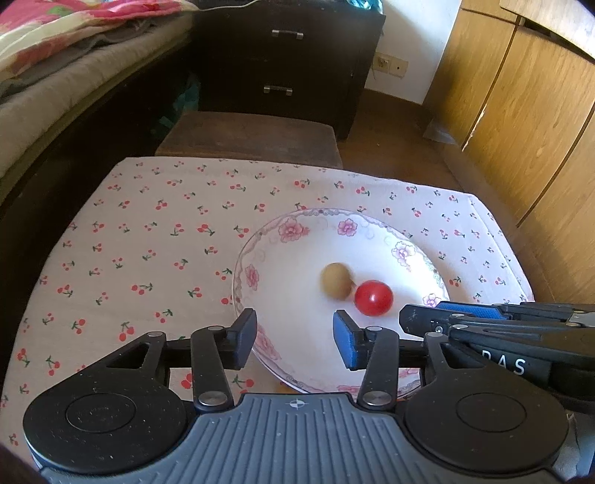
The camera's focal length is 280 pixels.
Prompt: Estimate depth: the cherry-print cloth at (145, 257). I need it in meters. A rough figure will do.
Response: Approximately 0.23 meters

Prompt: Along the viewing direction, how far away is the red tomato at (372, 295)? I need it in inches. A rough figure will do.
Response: Approximately 8 inches

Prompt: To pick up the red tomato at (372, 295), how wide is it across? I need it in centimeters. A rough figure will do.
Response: Approximately 3 centimeters

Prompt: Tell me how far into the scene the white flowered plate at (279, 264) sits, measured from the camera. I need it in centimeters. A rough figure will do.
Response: Approximately 24 centimeters

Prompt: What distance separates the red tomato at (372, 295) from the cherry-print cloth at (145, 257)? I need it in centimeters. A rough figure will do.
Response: Approximately 20 centimeters

